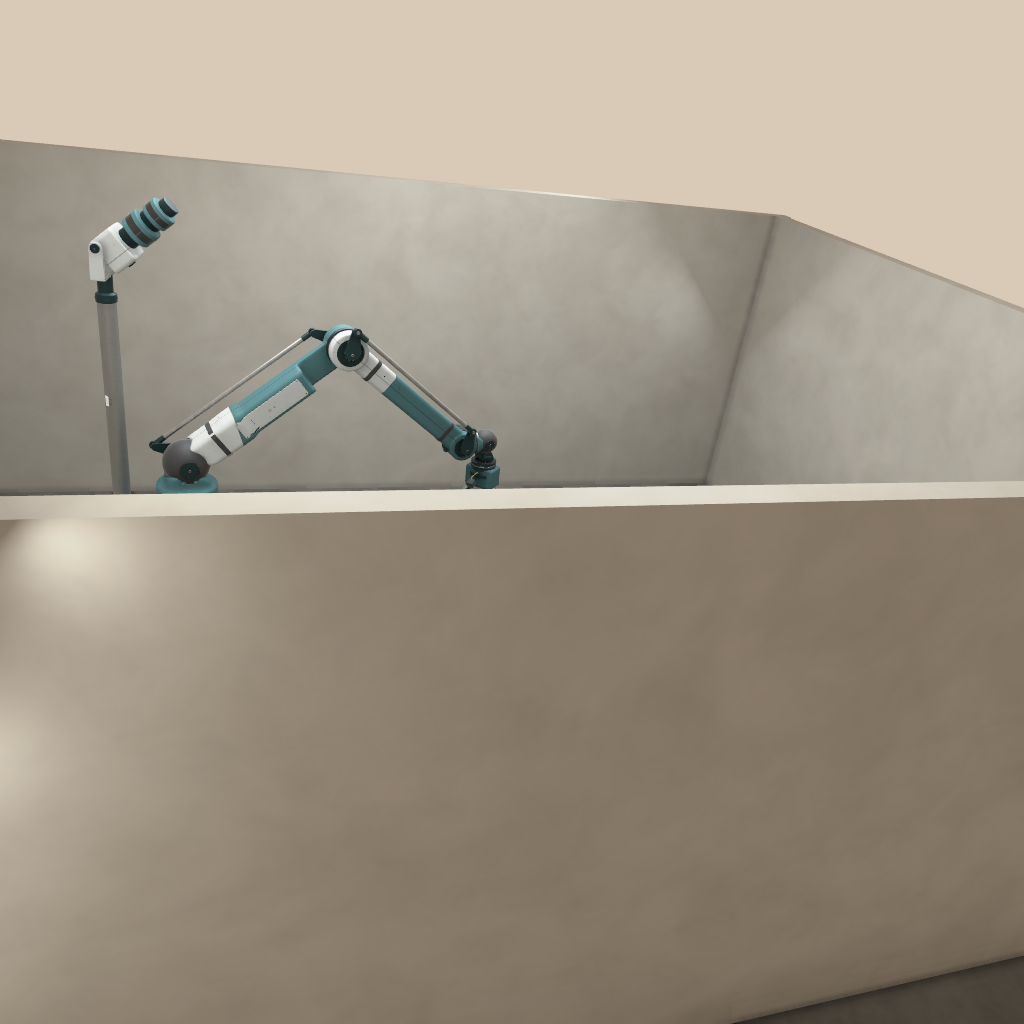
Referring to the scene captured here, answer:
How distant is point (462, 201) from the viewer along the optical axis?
4498mm

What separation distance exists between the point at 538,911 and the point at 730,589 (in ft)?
2.949

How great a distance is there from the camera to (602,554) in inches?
61.67

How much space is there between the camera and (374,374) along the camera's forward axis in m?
2.776

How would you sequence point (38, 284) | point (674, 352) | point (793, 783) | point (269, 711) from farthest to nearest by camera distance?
point (674, 352) → point (38, 284) → point (793, 783) → point (269, 711)

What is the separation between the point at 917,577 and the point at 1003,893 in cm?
141.2

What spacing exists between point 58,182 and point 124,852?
3415mm

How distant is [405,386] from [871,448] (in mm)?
2584

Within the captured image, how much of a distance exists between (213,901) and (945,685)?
64.77 inches

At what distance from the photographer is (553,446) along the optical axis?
535.8 cm

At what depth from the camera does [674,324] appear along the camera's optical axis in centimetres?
519.0

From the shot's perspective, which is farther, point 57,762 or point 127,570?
point 57,762

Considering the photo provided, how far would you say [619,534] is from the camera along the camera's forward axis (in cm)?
155.5

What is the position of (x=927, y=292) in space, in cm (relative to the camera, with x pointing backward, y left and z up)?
(-398.3, -186.4, 98.5)

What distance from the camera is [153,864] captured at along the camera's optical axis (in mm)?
1618

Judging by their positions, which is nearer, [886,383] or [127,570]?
[127,570]

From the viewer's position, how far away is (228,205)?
4196 mm

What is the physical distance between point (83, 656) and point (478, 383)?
12.450ft

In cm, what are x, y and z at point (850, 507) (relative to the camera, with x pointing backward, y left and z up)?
(-168.4, -64.2, 0.9)

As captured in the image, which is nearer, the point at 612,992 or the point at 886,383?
the point at 612,992

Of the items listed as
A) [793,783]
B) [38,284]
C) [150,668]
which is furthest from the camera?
[38,284]

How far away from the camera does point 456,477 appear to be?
527.0cm

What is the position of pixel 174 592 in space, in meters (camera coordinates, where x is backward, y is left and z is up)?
(-1.361, 0.517, -0.123)
